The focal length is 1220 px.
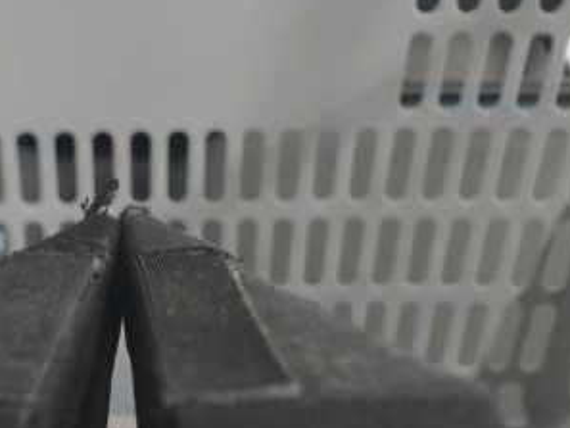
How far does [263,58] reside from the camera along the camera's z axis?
44.9cm

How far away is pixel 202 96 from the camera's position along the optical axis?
45.5 cm

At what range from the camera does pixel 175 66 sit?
1.461ft

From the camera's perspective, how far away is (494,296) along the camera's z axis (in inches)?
21.73

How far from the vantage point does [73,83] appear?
443 mm

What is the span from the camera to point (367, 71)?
45.9 centimetres

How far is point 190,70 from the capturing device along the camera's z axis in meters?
0.448

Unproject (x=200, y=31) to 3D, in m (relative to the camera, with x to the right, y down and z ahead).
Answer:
(-0.030, -0.066, 0.439)

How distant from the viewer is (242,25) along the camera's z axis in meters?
0.439

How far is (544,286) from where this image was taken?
1.817ft
